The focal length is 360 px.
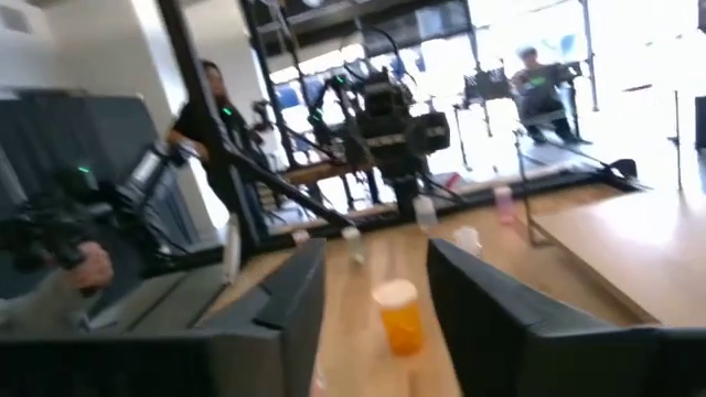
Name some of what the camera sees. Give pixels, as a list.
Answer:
- person (194, 126)

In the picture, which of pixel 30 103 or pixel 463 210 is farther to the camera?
pixel 30 103

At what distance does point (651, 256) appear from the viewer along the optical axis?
0.295 m

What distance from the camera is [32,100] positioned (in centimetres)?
202.7

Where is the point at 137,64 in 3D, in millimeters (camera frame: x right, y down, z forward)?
(-1835, -1157, 3048)

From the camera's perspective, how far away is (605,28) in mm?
2430

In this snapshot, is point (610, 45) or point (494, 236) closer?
point (494, 236)

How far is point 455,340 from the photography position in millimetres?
87

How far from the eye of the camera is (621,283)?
0.280m

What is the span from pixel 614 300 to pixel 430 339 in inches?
6.48

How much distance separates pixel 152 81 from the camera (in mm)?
3099

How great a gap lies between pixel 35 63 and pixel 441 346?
139.83 inches

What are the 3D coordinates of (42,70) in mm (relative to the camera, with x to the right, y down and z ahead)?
(-2343, -981, 2693)

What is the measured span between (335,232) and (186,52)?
42.4cm

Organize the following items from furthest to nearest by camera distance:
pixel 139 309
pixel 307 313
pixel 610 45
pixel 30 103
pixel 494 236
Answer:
pixel 610 45 → pixel 30 103 → pixel 139 309 → pixel 494 236 → pixel 307 313

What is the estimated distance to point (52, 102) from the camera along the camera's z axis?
7.014ft

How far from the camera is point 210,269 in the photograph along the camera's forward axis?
598 millimetres

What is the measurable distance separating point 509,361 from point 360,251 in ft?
1.503
